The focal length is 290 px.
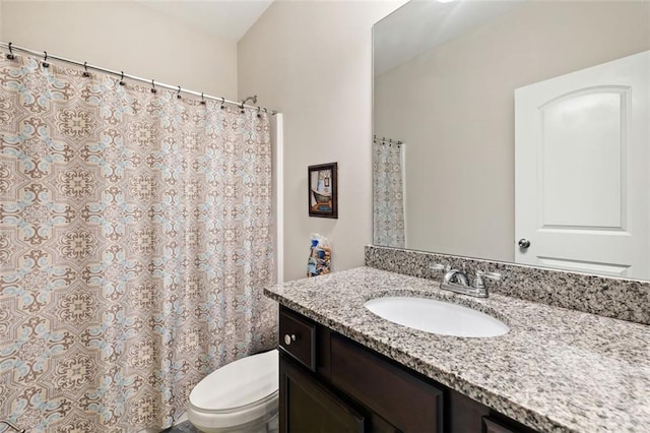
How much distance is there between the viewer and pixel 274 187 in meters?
2.01

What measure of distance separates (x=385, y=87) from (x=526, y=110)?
602 mm

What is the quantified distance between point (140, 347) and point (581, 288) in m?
1.90

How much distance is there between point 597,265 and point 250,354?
1840 mm

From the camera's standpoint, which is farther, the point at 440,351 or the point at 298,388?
the point at 298,388

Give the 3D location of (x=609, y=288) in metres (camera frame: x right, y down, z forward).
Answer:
(0.75, 0.19, 0.76)

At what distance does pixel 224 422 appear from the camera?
116 cm

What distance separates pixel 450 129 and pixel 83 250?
68.7 inches

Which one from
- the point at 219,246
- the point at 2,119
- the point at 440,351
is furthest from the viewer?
the point at 219,246

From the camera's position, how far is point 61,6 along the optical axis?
5.74 ft

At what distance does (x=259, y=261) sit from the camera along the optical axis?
1.96 meters

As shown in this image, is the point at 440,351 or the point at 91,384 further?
the point at 91,384

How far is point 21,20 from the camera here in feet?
5.42

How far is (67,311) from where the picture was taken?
134cm

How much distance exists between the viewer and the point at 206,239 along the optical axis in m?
1.72

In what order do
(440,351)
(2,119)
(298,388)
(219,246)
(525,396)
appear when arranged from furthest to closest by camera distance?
(219,246) > (2,119) > (298,388) > (440,351) > (525,396)

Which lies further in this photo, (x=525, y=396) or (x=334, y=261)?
(x=334, y=261)

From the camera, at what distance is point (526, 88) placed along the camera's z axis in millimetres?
920

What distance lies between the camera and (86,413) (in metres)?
1.39

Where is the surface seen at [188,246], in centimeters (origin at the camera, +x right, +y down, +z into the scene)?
(-79, 17, 166)

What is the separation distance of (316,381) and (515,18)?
1.32m

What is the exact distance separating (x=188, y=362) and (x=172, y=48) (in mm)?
2225

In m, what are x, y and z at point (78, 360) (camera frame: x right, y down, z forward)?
(-1.17, 0.68, 1.37)
